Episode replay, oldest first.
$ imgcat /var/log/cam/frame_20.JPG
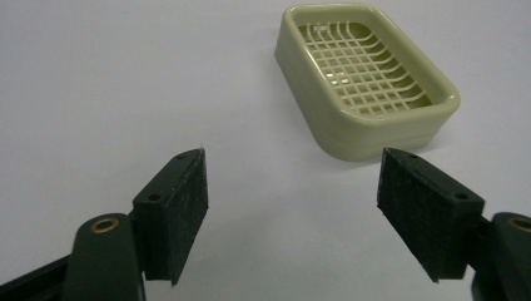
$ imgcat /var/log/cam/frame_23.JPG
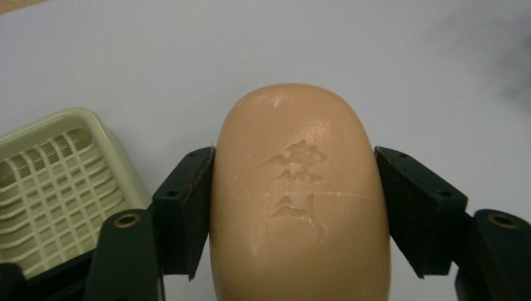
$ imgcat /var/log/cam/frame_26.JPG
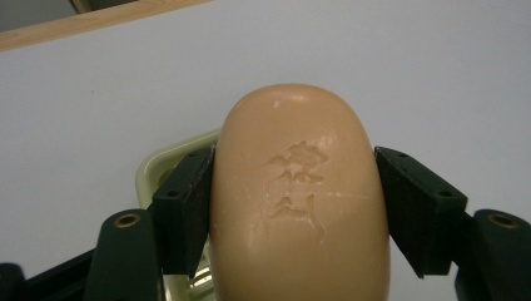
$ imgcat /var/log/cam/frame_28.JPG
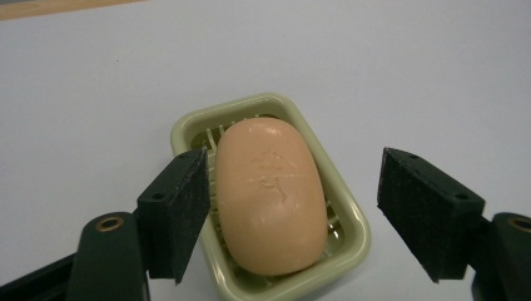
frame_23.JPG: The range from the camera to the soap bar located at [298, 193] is 76 mm.
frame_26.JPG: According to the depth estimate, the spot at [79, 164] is 206 mm from the camera.
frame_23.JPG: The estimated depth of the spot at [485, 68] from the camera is 259 mm.
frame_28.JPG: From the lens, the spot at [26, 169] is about 183 mm away.
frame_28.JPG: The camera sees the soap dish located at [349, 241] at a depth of 144 mm.
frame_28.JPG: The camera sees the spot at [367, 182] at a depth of 194 mm.
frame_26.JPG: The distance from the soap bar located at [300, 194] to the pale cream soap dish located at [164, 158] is 123 mm.
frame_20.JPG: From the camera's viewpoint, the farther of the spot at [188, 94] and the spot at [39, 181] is the spot at [188, 94].
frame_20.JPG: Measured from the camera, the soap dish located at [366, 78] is 193 mm away.
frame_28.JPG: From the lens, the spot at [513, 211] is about 188 mm away.
